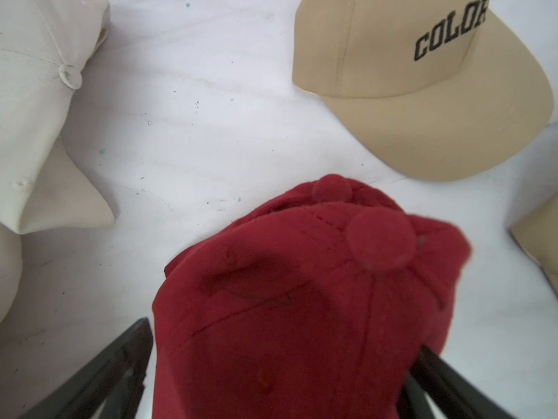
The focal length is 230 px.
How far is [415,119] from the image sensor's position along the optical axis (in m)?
0.194

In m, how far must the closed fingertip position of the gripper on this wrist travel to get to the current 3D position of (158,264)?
0.134

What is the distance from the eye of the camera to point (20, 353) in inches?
7.08

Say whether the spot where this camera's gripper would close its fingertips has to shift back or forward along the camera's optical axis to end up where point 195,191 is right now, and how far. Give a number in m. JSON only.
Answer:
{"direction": "forward", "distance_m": 0.103}

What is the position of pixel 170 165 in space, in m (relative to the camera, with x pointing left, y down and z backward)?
(0.099, -0.037, -0.204)

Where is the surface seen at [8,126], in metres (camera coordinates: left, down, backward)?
(0.149, -0.042, -0.117)

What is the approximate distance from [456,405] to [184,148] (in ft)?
0.714

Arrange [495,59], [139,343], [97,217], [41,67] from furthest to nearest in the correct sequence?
[495,59] > [97,217] > [41,67] > [139,343]

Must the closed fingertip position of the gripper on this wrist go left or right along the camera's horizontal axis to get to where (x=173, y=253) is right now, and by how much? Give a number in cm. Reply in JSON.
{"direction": "left", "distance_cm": 8.3}

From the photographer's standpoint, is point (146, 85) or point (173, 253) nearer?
point (173, 253)

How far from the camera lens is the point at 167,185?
0.660 feet

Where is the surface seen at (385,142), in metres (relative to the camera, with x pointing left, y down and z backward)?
(-0.089, -0.053, -0.200)

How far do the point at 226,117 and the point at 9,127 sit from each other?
5.55 inches

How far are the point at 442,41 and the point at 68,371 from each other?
361mm

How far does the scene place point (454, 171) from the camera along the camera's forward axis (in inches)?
7.63

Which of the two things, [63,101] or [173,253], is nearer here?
[63,101]

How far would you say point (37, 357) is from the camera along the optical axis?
0.180 m

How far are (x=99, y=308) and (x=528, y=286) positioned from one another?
33.3cm

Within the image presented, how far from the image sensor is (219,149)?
206 millimetres

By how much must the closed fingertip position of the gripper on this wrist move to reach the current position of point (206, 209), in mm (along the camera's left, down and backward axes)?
(58, -48, -101)

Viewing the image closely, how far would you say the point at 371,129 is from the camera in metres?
0.202

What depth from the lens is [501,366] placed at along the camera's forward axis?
179 millimetres

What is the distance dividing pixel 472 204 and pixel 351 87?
0.433 ft

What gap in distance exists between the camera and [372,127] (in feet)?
0.660

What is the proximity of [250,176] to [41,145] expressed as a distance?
0.135 m

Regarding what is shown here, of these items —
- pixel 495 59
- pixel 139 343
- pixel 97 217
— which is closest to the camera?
pixel 139 343

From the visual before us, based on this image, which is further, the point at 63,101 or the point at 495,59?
the point at 495,59
